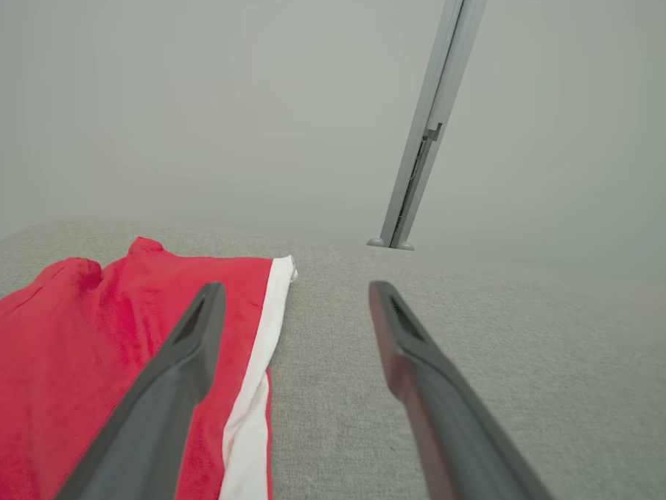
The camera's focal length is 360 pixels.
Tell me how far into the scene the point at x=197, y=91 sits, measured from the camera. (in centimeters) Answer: Close to 68.5 centimeters.
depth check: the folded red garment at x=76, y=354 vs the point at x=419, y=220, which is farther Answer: The farther one is the point at x=419, y=220.
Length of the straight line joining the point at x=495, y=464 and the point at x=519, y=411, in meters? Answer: That's roughly 0.238 meters.
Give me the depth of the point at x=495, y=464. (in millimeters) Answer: Estimated at 57 millimeters.
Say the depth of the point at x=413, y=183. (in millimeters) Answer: The depth is 823 millimeters.
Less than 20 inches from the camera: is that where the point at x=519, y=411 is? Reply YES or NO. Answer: YES
